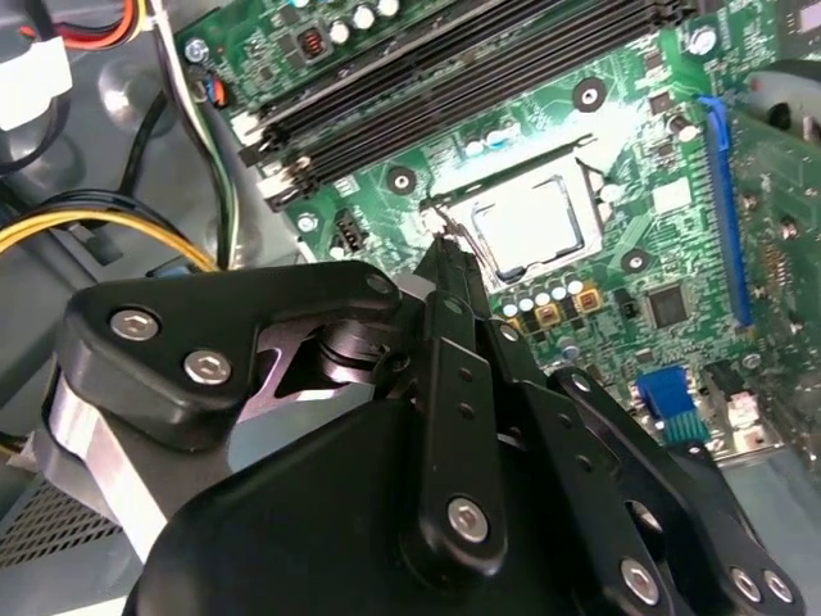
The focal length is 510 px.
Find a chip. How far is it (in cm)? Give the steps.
Pixel: (668, 307)
Edges: (651, 311), (685, 301)
Size in the image = sqrt((685 - 651)^2 + (311 - 301)^2) = 35 px
Real size ≈ 1.5 cm
Distance from the camera = focal length * real size / size in the image = 510 * 1.5 / 35 = 21.9 cm
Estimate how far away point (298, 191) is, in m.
0.19
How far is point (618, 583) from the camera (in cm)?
6.5
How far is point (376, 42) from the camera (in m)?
0.17
